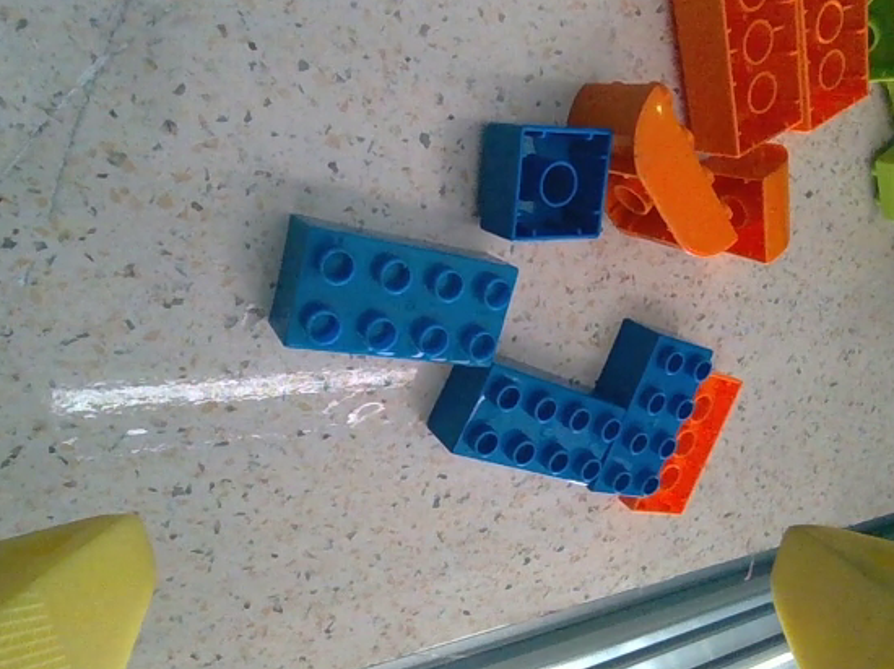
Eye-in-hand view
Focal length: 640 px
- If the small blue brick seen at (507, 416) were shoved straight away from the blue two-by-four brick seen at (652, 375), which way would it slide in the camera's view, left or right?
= left
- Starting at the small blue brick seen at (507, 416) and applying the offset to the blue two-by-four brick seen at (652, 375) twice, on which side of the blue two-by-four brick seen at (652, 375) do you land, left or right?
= right
